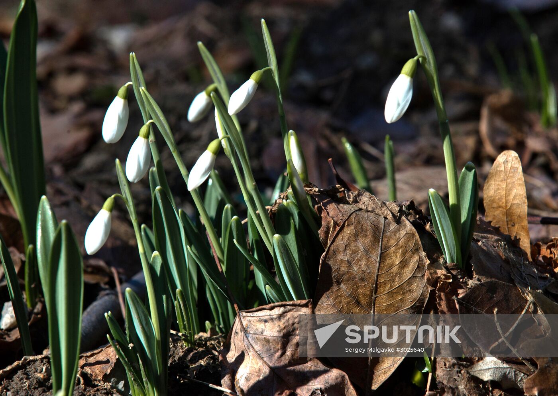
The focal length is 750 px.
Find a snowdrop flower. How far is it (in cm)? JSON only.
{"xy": [400, 93], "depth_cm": 26.3}
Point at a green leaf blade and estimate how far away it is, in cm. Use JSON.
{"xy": [444, 228], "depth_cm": 27.7}
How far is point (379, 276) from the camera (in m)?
0.285
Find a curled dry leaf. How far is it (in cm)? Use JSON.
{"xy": [367, 267], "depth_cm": 28.5}
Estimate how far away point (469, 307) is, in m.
0.280
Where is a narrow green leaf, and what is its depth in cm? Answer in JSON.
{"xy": [63, 309], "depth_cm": 24.3}
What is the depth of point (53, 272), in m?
0.239
